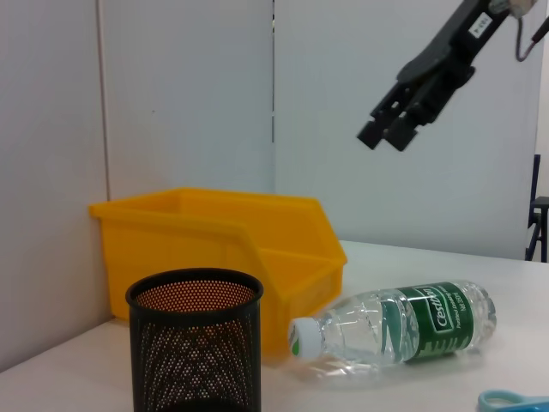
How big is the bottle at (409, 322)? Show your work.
Actual size ≈ 18.2 cm
Endpoints: (289, 341), (494, 310)
Size in the image = sqrt((494 - 289)^2 + (341 - 310)^2) = 207 px
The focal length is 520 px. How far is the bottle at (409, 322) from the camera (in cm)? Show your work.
Depth = focal length * actual size / size in the image = 520 * 18.2 / 207 = 45.7 cm
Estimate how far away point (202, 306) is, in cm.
35.9
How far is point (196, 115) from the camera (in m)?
0.676
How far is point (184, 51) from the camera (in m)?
0.642
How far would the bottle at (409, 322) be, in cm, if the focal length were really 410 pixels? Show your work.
Depth = focal length * actual size / size in the image = 410 * 18.2 / 207 = 36.0 cm
